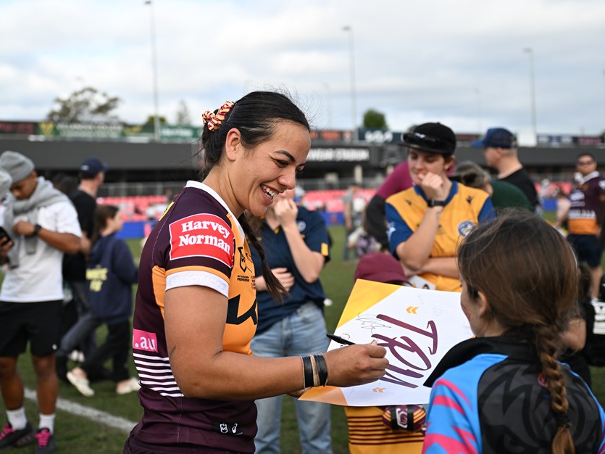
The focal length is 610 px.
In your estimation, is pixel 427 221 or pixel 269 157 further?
pixel 427 221

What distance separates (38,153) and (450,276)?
3649cm

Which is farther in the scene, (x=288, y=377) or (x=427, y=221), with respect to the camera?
(x=427, y=221)

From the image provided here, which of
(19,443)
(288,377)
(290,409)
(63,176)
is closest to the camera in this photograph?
(288,377)

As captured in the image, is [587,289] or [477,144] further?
[477,144]

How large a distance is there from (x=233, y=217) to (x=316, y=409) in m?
2.13

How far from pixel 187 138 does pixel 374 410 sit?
40.9 m

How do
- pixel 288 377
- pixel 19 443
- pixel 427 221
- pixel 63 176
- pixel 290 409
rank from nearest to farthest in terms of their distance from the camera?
pixel 288 377 < pixel 427 221 < pixel 19 443 < pixel 290 409 < pixel 63 176

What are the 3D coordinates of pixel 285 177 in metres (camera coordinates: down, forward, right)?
(-0.16, 1.93, -0.05)

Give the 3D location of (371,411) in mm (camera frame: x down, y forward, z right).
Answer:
(849, 2818, 317)

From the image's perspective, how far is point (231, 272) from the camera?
1.80 m

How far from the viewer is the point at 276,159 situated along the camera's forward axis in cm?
190

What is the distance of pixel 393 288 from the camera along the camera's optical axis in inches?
94.6

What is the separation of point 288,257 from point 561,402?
2460 mm

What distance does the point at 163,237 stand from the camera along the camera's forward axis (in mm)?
1758

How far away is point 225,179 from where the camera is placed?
195 cm

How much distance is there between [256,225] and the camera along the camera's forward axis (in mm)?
3313

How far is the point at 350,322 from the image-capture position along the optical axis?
91.7 inches

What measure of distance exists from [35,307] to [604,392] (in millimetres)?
5112

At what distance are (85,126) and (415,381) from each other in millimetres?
39332

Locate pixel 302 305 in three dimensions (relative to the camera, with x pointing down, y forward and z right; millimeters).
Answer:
(500, 3895, 0)

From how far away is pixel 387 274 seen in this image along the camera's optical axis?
121 inches

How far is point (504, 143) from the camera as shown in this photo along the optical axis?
517 cm
